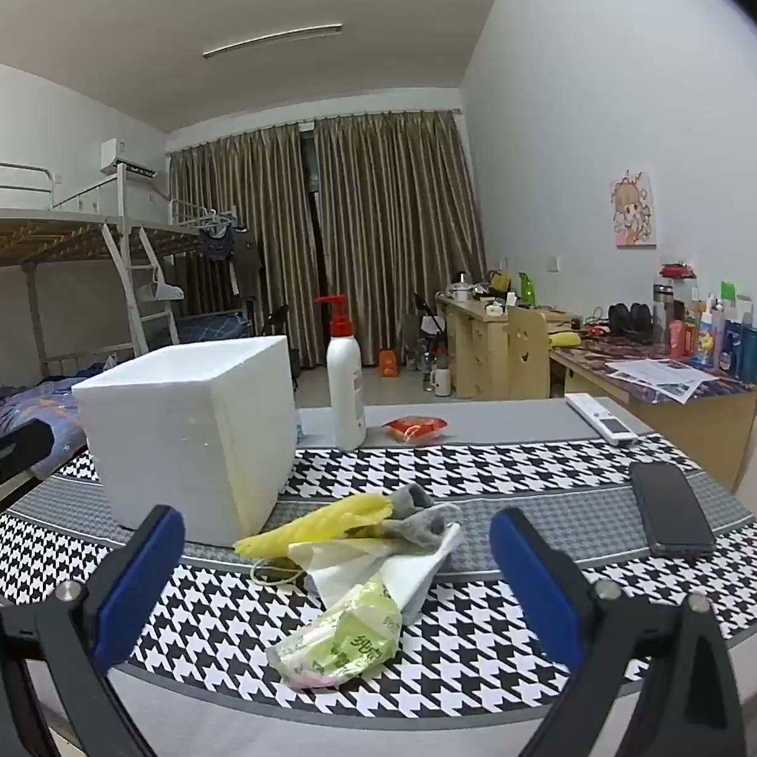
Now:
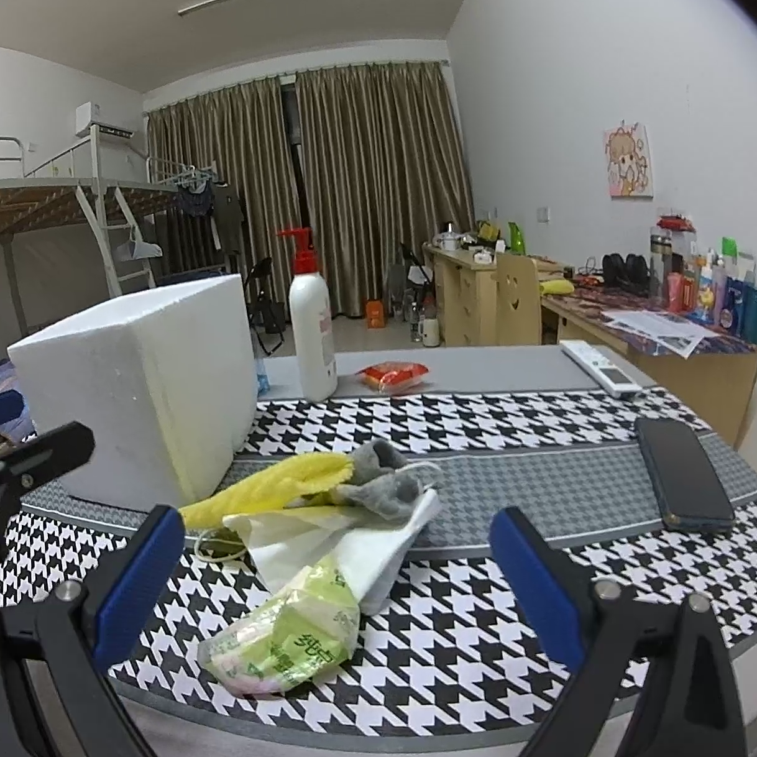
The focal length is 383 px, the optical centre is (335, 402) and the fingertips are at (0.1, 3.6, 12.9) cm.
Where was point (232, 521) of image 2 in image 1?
[296, 548]
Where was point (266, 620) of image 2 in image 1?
[327, 626]
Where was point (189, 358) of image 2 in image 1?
[249, 411]
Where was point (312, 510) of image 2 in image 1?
[359, 541]
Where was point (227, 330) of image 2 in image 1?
[275, 387]
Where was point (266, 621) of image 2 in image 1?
[327, 626]
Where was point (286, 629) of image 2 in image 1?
[345, 632]
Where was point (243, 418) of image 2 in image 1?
[287, 464]
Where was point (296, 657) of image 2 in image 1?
[352, 655]
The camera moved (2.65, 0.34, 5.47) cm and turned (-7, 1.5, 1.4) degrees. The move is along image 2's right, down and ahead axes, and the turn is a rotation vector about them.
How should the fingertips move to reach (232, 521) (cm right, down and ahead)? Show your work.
Same point in image 1: (296, 548)
Lens distortion: too large to triangulate
Estimated depth ~ 20.0 cm
Right of the camera ~ -5.7 cm
Down from the camera ~ 6.6 cm
From the fingertips = (right, down, depth) - fingertips = (-5.7, 6.6, 20.0) - (0.1, 3.6, 12.9) = (-5.8, 3.0, 7.1) cm
Between the fingers? no
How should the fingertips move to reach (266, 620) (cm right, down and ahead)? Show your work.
Same point in image 1: (327, 626)
Lens distortion: too large to triangulate
Estimated depth ~ 16.0 cm
Right of the camera ~ -3.3 cm
Down from the camera ~ 10.5 cm
From the fingertips = (right, down, depth) - fingertips = (-3.3, 10.5, 16.0) - (0.1, 3.6, 12.9) = (-3.4, 6.9, 3.1) cm
Between the fingers? no
